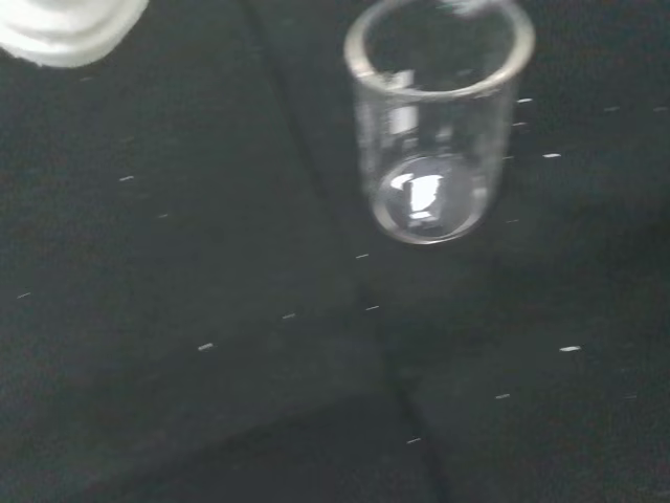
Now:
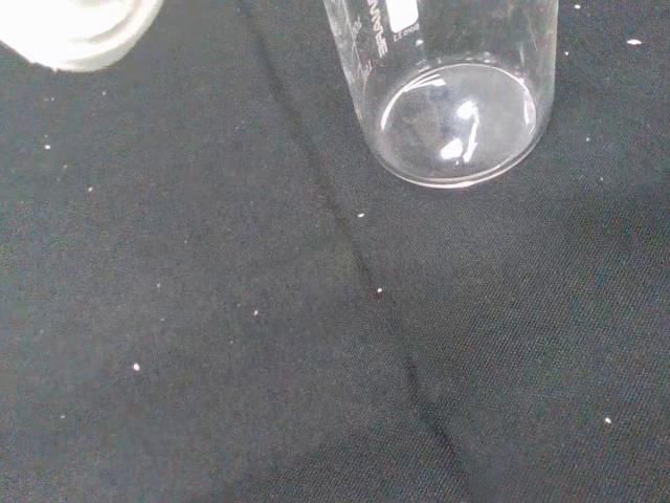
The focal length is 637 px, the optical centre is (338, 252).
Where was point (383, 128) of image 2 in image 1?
[382, 197]
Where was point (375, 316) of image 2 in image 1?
[367, 324]
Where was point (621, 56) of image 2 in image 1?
[543, 164]
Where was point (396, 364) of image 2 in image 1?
[379, 355]
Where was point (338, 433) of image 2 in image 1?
[341, 394]
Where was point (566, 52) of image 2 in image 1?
[509, 157]
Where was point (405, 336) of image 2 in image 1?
[386, 338]
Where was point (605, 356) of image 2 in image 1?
[505, 359]
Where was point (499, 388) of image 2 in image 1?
[441, 373]
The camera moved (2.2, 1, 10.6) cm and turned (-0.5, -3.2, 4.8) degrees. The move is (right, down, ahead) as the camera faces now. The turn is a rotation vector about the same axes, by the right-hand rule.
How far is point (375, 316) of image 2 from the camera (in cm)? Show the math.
Match in image 1: (367, 324)
Lens distortion: small
Corrected for the turn = (367, 324) rotated by (0.5, 3.2, -4.8) degrees = (408, 315)
Disparity in x = 408 - 375 = 33 px
Pixels from centre = 408 - 338 = 70 px
Depth = (focal length * move right - pixels from centre * move ahead) / disparity = (637 * 2.2 - 70 * 10.6) / 33 = (1401.4 - 742) / 33 = 659.4 / 33 = 20.0 cm
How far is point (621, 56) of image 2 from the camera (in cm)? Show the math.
Match in image 1: (543, 164)
Lens distortion: small
Corrected for the turn = (543, 164) rotated by (0.5, 3.2, -4.8) degrees = (575, 138)
Disparity in y = 138 - 56 = 82 px
Pixels from centre = 138 - 252 = -114 px
Depth = (focal length * move down - pixels from centre * move ahead) / disparity = (637 * 1 - (-114) * 10.6) / 82 = (637 - (-1208.4)) / 82 = 1845.4 / 82 = 22.5 cm
